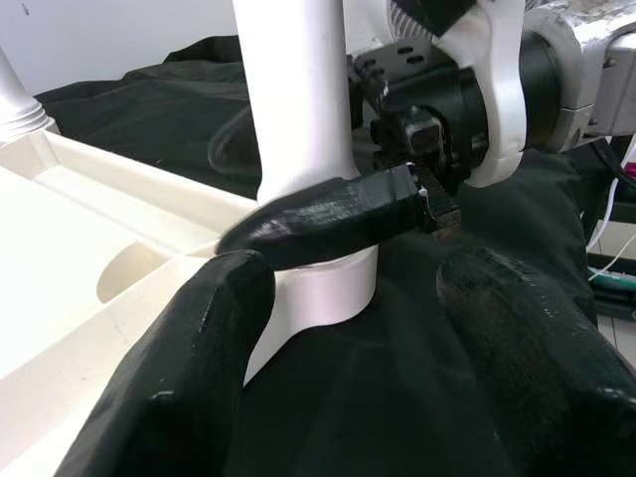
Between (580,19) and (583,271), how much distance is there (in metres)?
0.15

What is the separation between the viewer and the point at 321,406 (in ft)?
0.57

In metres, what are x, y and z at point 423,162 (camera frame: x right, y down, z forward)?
(0.035, -0.026, 0.139)

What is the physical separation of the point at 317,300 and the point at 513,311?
0.13 meters

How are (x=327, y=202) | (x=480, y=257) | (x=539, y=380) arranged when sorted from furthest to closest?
1. (x=327, y=202)
2. (x=480, y=257)
3. (x=539, y=380)

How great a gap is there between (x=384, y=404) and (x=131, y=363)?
0.13 meters

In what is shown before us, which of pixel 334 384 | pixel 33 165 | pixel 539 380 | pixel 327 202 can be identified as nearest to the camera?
pixel 539 380

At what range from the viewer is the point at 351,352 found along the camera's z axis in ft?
0.64

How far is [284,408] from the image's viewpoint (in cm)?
17.5

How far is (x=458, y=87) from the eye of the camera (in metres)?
0.13

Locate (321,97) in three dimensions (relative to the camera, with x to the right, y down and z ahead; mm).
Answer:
(0, -51, 145)

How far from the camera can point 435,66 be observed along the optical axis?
5.24 inches

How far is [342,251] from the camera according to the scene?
13.4 cm

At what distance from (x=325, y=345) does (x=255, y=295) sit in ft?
0.39

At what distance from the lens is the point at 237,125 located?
0.18 m

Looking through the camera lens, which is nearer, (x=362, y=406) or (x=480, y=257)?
(x=480, y=257)

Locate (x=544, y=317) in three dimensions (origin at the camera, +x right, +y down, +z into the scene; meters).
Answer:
(0.036, 0.013, 0.065)

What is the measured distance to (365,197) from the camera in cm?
13.0

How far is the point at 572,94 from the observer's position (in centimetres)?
14.2

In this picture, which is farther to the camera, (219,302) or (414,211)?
(414,211)

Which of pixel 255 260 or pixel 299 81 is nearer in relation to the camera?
pixel 255 260

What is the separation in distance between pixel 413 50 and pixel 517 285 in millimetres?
103

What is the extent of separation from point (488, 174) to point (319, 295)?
0.298ft
